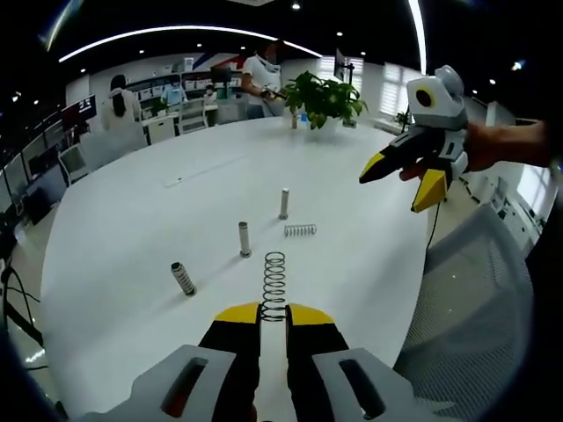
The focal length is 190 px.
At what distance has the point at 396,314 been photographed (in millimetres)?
189

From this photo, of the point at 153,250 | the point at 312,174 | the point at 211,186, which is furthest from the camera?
the point at 312,174

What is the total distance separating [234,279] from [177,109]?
3650mm

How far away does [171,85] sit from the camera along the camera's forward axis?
141.14 inches

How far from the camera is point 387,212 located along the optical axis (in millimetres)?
373

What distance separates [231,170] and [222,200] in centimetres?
15.5

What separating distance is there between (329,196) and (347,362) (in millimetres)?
386

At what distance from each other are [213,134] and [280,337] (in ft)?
3.210

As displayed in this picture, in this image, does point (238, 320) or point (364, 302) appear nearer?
point (238, 320)

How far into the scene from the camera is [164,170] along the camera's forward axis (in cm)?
50.4

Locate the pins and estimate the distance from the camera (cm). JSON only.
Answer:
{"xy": [244, 239], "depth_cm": 24.5}

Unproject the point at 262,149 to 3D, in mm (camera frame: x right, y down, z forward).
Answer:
(-53, -255, 645)

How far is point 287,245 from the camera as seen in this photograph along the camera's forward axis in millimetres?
287

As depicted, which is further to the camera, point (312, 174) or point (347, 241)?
point (312, 174)

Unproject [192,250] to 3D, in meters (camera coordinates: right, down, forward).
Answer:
(-0.133, 0.048, 0.268)

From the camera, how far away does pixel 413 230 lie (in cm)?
32.6

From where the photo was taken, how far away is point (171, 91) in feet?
9.612

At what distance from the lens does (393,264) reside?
25.8cm
